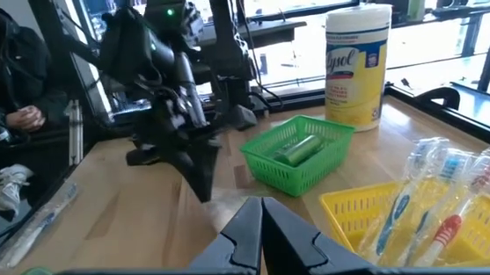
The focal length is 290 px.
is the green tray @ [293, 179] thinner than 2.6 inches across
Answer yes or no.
No
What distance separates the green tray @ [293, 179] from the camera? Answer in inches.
Approximately 14.9 inches
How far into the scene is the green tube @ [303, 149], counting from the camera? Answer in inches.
Approximately 16.6 inches
